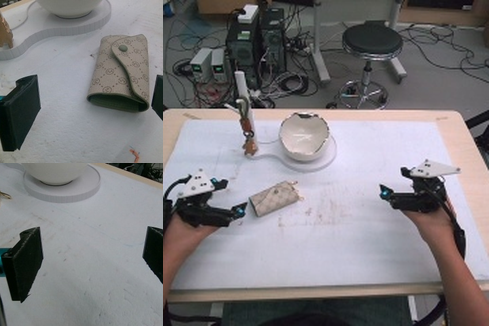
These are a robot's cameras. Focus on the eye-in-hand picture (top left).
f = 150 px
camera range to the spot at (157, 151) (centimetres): 13
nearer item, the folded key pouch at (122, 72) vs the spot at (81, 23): folded key pouch at (122, 72)
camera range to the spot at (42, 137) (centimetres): 14
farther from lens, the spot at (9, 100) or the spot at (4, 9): spot at (4, 9)
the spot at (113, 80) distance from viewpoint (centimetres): 15
